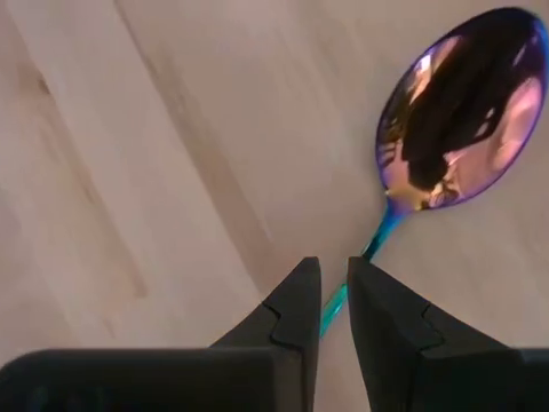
Is the spot at (94, 69) set back farther from the camera than the spot at (309, 29)?
yes
Is the spot at (381, 137) set back farther from the camera than the spot at (148, 97)?
no
I want to know how far the spot at (44, 149) is from the camera.
Close to 17.4 cm.
How far is the spot at (159, 252) from me, looking through this camera?
The camera is 16.0 cm from the spot at (159, 252).
How far away from the viewer does the spot at (148, 304) sit?
Roughly 16.4 cm from the viewpoint.
Estimate the distance that separates the spot at (159, 252) and the spot at (148, 97).
6.4 cm
